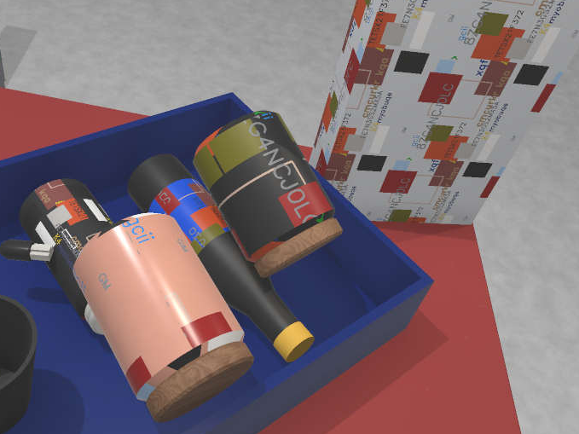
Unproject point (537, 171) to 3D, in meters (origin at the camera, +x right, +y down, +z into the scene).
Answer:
(0.928, -0.170, 2.228)

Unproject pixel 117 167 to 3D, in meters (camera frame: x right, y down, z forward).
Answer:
(-0.175, -0.050, 0.597)

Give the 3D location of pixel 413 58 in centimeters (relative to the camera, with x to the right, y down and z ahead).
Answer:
(10.7, -13.7, 50.9)

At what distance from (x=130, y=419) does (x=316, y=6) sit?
8.672 ft

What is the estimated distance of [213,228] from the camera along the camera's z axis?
0.522m

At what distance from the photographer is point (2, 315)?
420mm

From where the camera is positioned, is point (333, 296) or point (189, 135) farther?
point (189, 135)

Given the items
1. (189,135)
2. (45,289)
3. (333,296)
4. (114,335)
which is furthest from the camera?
(189,135)

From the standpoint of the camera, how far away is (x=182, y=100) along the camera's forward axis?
2.100m

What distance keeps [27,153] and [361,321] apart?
0.325 m

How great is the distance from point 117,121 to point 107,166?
122mm

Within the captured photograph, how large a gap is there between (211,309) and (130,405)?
0.135 meters

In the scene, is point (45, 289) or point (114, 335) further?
point (45, 289)

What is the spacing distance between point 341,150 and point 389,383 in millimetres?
220

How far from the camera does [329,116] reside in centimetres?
58.7

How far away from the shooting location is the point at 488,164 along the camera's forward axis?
2.027 feet

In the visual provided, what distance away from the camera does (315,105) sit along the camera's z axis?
88.29 inches

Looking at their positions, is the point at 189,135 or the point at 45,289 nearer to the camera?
the point at 45,289

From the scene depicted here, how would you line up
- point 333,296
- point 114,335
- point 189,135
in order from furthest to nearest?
point 189,135
point 333,296
point 114,335

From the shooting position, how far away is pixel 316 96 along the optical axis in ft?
7.491

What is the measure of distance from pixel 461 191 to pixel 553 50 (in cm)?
17.6

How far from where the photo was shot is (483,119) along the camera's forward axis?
0.571 m

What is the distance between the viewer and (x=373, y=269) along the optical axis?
0.559m
